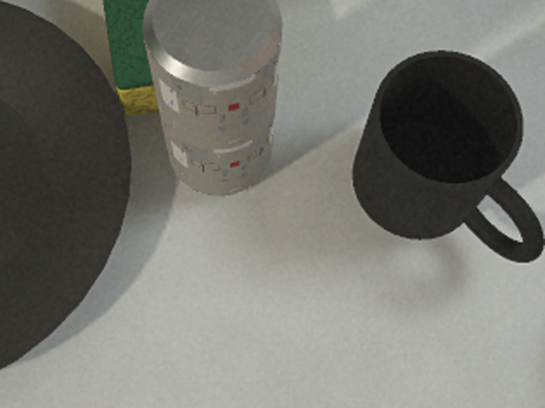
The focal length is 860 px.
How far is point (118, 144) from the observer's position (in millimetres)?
427

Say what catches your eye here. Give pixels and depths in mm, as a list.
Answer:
- can (215,75): 315 mm

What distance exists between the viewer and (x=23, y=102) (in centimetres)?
44.6

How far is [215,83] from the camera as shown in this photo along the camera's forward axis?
1.037 ft

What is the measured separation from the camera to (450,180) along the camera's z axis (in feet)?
1.452

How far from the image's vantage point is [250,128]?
365mm

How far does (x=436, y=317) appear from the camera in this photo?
0.424 meters
